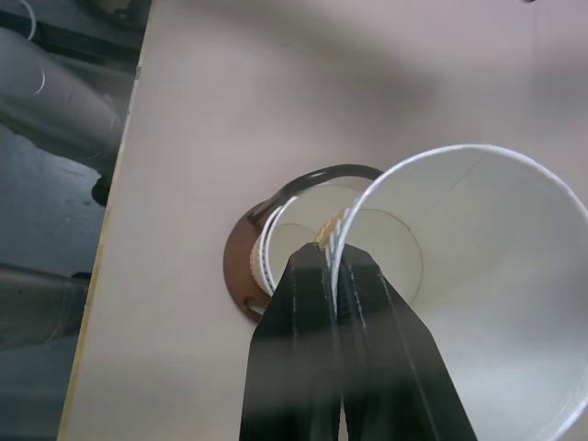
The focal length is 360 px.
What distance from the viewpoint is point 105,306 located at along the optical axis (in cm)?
24.7

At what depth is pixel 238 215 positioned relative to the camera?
0.28 metres

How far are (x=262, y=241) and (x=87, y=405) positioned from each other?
6.65 inches

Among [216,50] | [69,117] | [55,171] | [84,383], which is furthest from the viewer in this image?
[55,171]

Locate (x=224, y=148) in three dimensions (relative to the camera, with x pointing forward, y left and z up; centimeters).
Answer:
(28.4, 5.0, 5.6)

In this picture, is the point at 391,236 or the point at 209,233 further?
the point at 209,233

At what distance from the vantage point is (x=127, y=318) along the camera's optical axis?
0.25 m

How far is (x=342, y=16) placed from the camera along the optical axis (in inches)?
13.05

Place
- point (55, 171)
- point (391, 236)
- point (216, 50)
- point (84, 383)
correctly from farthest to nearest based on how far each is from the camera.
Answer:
point (55, 171) > point (216, 50) > point (84, 383) > point (391, 236)

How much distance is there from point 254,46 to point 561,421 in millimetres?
308

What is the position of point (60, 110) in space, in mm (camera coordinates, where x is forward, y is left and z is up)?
(377, 241, 116)

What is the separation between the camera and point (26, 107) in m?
0.34

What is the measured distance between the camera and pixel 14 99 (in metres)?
0.33

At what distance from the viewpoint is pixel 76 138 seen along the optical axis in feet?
1.38

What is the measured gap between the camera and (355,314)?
0.07 metres

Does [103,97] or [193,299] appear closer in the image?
[193,299]

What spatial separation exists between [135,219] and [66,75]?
0.23 metres

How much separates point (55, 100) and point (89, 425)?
12.16 inches

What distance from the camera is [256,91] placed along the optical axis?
0.978 ft

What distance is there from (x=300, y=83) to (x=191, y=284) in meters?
0.19

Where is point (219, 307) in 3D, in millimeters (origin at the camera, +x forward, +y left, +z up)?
(265, 51, -64)

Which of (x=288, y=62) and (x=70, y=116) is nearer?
(x=288, y=62)

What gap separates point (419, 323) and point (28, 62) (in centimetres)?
42.0
